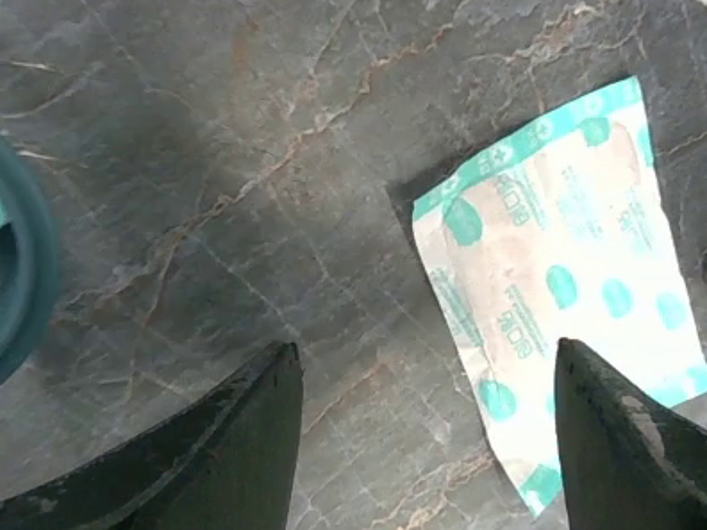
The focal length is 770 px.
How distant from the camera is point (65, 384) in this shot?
0.145 meters

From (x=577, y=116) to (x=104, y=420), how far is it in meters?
0.116

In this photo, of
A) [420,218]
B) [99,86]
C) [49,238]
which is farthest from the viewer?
[420,218]

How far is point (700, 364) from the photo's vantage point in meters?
0.200

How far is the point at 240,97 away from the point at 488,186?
5.6 cm

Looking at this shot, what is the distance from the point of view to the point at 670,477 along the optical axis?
7.9 centimetres

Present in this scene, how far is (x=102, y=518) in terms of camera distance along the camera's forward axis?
7.4 centimetres

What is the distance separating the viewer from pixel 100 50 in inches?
5.30

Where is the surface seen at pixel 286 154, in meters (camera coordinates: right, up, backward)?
(-0.012, 0.021, -0.149)

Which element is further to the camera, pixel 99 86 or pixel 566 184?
pixel 566 184

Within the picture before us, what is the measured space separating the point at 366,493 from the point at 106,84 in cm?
10.0

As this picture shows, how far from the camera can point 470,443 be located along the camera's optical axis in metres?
0.180

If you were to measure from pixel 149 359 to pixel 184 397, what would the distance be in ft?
0.034

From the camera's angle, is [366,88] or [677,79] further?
[677,79]

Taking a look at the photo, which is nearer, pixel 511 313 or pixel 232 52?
pixel 232 52

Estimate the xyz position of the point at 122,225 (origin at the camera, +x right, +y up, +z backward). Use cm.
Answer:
(-4.1, 0.7, -14.2)

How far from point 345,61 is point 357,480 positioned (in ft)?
0.294

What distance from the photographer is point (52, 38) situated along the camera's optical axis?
132 millimetres

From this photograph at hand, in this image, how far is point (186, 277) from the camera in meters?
0.148

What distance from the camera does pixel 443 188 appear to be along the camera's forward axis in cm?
16.2

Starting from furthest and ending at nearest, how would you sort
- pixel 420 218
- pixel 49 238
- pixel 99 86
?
pixel 420 218 → pixel 99 86 → pixel 49 238

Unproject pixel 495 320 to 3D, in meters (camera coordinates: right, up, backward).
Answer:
(0.033, -0.013, -0.174)
